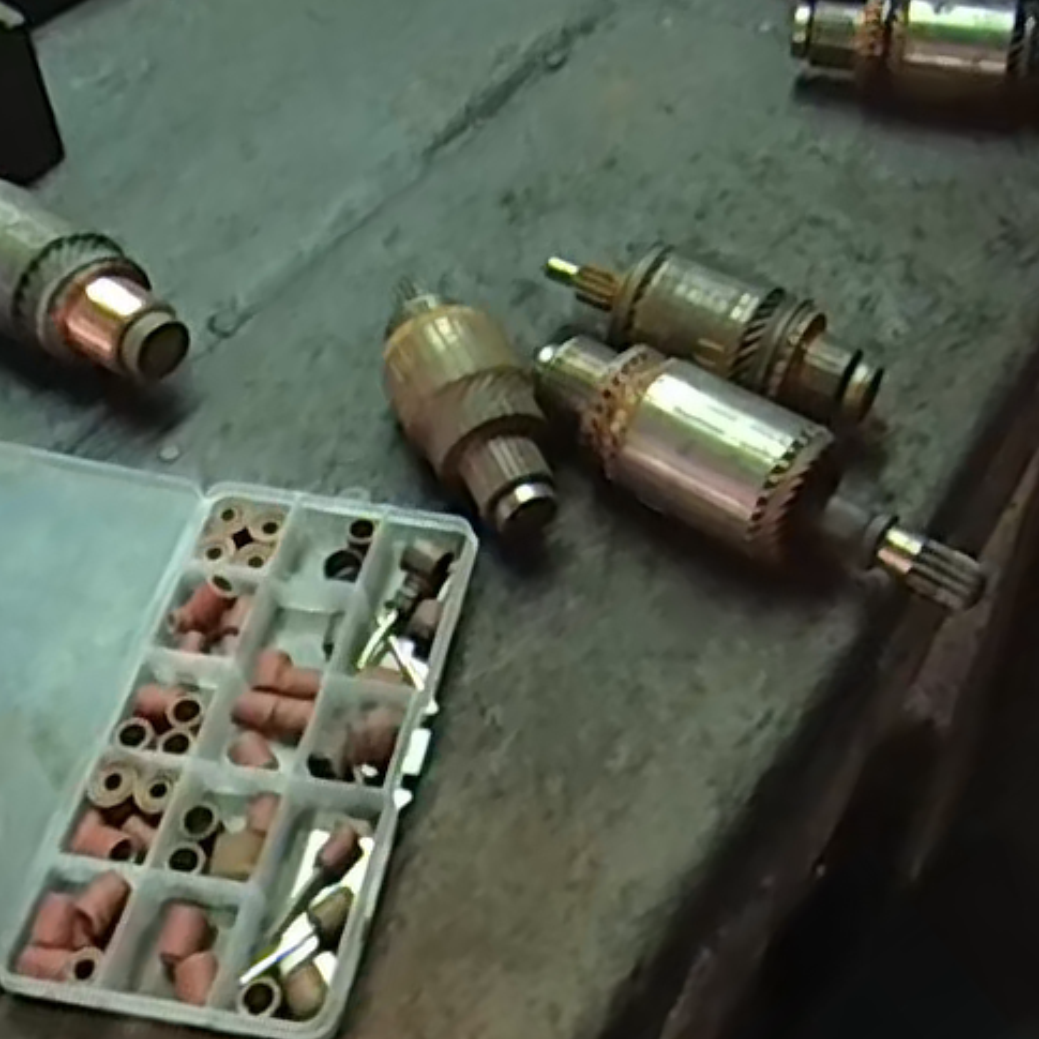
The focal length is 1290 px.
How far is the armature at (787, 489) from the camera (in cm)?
45.5
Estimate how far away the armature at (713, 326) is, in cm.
50.1
